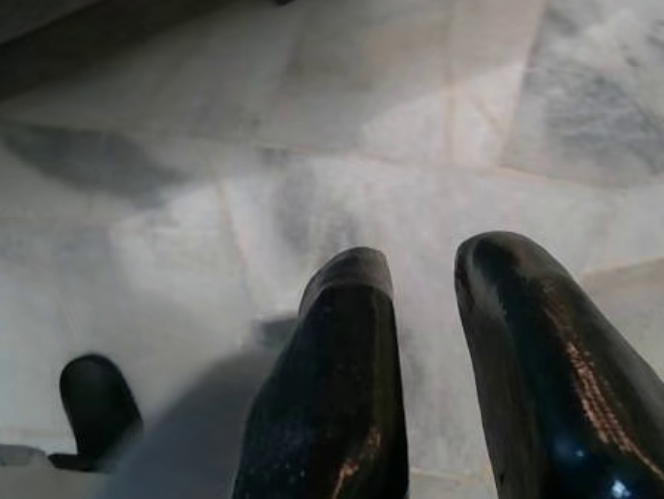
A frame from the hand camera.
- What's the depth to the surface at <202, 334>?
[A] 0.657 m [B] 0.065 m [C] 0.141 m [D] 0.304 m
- A
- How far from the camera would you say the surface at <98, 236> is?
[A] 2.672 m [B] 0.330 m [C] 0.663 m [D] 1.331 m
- C
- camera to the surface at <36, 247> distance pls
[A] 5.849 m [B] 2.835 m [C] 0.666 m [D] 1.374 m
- C
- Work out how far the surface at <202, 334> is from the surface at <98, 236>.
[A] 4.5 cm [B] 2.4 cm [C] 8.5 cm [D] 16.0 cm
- D
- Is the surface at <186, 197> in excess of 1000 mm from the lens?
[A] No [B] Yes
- A
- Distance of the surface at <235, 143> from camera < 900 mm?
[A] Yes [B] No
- A
